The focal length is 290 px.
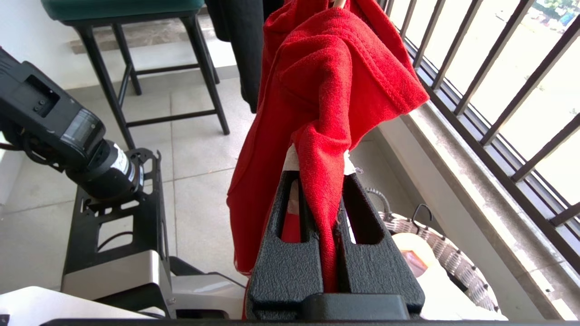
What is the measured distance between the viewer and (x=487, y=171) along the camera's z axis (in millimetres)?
799

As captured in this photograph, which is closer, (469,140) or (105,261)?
(105,261)

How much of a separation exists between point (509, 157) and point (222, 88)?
4.491ft

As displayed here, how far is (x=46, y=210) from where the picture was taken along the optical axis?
1.118m

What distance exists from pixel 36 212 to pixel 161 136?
0.558 meters

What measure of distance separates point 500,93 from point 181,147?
1.225 meters

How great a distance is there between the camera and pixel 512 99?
2.332 feet

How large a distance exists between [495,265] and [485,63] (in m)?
0.518

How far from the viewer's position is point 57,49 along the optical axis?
5.054 feet

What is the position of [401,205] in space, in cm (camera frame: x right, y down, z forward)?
(40.2, 14.8, 106.3)

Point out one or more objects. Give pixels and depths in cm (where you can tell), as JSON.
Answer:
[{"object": "garment", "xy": [326, 91]}, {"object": "dark stool", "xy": [136, 68]}, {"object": "laundry basket", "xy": [457, 262], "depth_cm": 63.9}]

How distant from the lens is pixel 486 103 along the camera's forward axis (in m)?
0.824

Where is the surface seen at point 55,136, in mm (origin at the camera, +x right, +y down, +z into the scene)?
(-295, -36, 363)

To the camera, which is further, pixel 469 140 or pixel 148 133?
pixel 148 133

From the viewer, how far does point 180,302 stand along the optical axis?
65.2 cm

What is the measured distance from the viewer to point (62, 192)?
117.3cm

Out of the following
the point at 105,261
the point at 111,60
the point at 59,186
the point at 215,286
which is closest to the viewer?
the point at 105,261

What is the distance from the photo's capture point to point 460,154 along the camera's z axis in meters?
0.849
